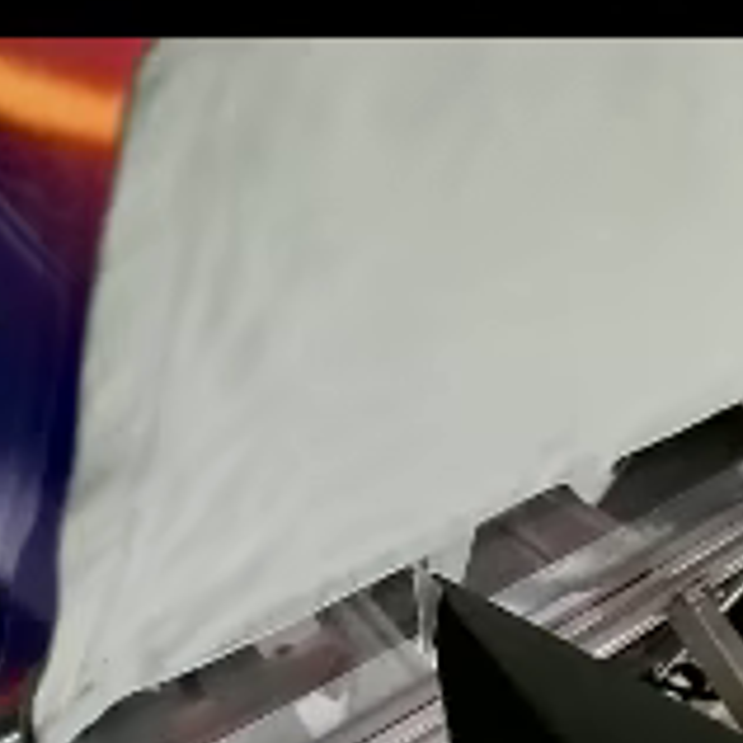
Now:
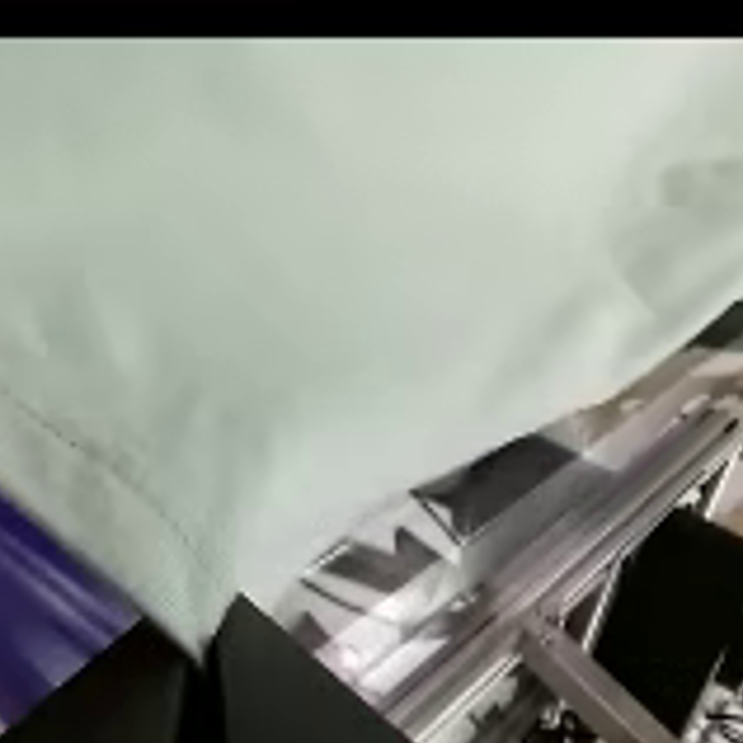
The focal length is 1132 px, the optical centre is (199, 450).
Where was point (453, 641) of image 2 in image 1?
[604, 593]
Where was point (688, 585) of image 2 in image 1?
out of view
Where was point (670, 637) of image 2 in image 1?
out of view
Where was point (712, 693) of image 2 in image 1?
out of view
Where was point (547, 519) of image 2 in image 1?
[735, 491]
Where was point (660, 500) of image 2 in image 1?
out of view
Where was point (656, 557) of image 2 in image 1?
out of view
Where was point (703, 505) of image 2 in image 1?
out of view
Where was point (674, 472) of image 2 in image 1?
out of view
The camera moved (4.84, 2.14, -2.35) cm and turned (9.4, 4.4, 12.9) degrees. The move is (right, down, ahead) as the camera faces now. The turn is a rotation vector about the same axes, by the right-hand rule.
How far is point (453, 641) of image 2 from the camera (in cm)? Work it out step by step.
Match in image 1: (604, 593)
Lens distortion: small
Without the rotation = (604, 593) rotated by (-9.4, -4.4, -12.9) degrees = (561, 693)
Shift in x = 561 - 453 = 108 px
Pixels from centre = 561 - 199 = 362 px
Depth = (focal length · move right - pixels from centre · move ahead) / shift = (1132 · 4.84 - 362 · (-2.35)) / 108 = (5478.88 - (-850.7)) / 108 = 6329.58 / 108 = 58.6 cm
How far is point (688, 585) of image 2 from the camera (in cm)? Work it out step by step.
Match in image 1: out of view, so can't triangulate
Estimated depth ≈ 70.7 cm
